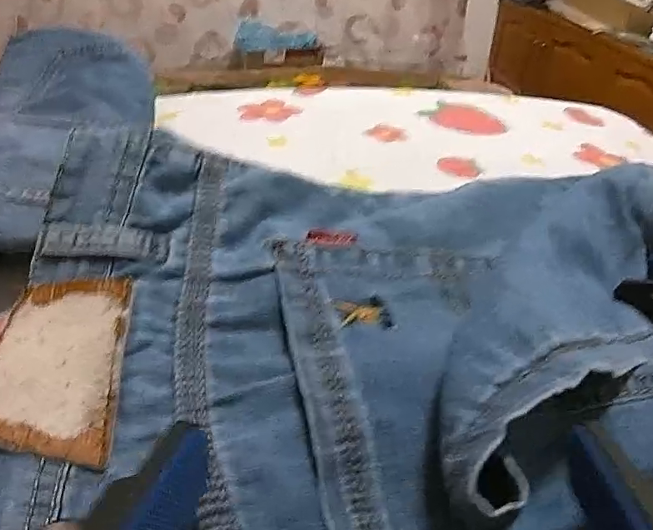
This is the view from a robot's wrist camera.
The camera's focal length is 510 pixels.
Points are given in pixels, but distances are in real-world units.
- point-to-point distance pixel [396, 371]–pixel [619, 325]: 9 centimetres
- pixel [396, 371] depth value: 17 centimetres
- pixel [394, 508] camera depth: 13 centimetres
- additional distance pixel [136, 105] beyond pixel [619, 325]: 17 centimetres
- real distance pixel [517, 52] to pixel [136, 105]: 213 centimetres
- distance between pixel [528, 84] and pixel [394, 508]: 222 centimetres
